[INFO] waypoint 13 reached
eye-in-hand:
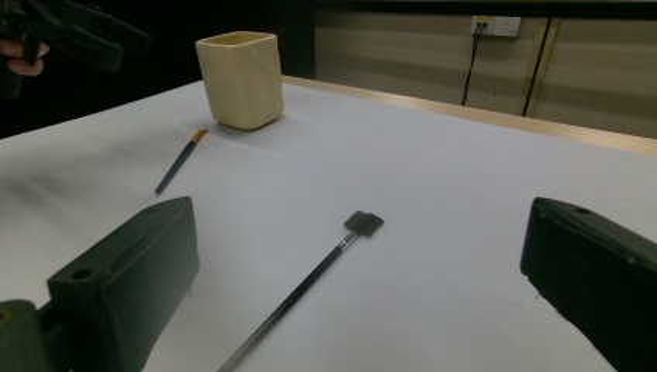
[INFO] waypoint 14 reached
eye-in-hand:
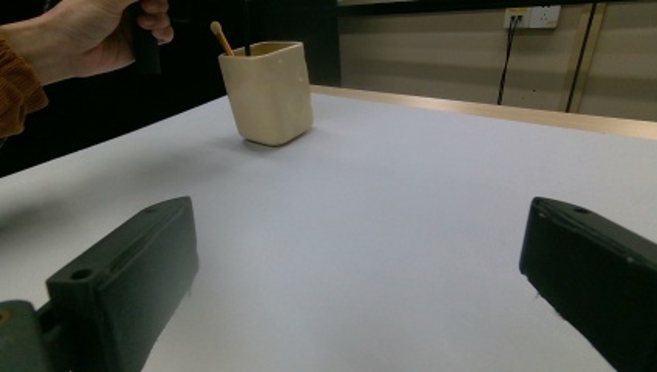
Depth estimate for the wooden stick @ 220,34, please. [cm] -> around 39.9 centimetres
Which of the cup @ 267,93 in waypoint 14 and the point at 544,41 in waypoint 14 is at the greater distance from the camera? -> the point at 544,41 in waypoint 14
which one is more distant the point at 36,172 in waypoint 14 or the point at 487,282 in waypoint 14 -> the point at 36,172 in waypoint 14
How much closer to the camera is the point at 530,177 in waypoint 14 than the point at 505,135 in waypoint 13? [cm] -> 10.6 centimetres
